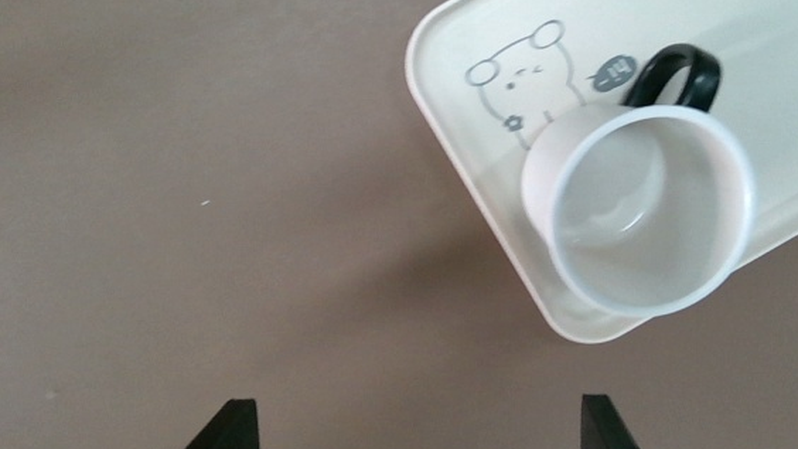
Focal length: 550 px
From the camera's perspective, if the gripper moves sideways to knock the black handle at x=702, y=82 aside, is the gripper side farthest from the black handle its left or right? Left
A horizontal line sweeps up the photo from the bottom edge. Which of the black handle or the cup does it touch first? The cup
